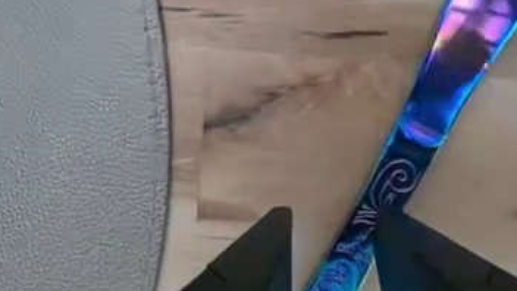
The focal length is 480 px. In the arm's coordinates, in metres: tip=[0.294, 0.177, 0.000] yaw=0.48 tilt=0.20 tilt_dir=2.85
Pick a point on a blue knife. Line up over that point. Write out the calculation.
Blue knife: at (478, 8)
Spot straight below the gripper: (335, 214)
Offset right in the image ≈ 0.029 m
Offset up in the image ≈ 0.048 m
Image right, in the arm's axes = (cos(yaw), sin(yaw)) = (cos(0.48), sin(0.48)) = (0.887, 0.462)
Image up, in the arm's axes = (-sin(yaw), cos(yaw)) = (-0.462, 0.887)
Move = offset right × image right + offset up × image up = 0.029 × (0.887, 0.462) + 0.048 × (-0.462, 0.887) = (0.004, 0.056) m
New position = tip + move = (0.294, 0.177) + (0.004, 0.056) = (0.298, 0.233) m
Length of the move = √(0.004² + 0.056²) = 0.056 m
Lined up to begin with (within 0.02 m)? 0.056 ≥ 0.02, so no
